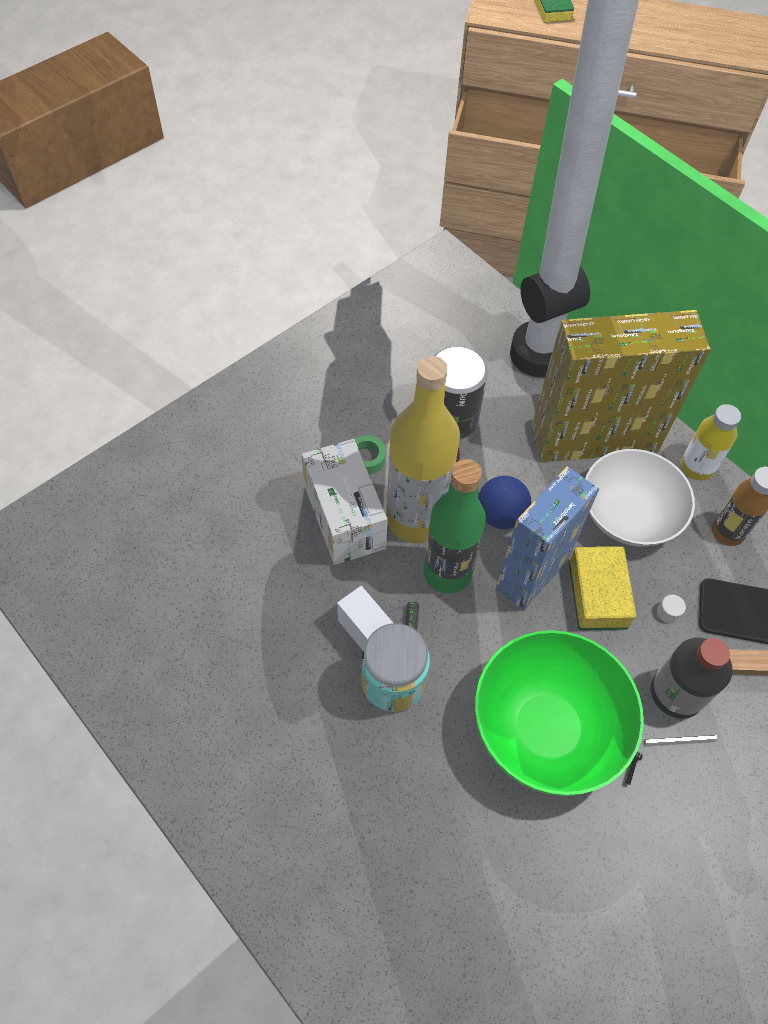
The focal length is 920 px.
[INFO] the spot at pixel <401, 459> depth value: 100.4 cm.
[INFO] estimated depth of the box @ <344, 501>: 109.1 cm.
[INFO] the bottle @ <455, 531> to the box @ <344, 501> straight line: 16.1 cm.
[INFO] the ball @ <504, 501> ↔ the spot at pixel <88, 278> distance: 172.1 cm.
[INFO] distant one of the ball @ <504, 501>, the spot at pixel <88, 278>: The spot at pixel <88, 278>.
[INFO] farther item, the jar @ <394, 667> vs the spot at pixel <384, 447>: The spot at pixel <384, 447>.
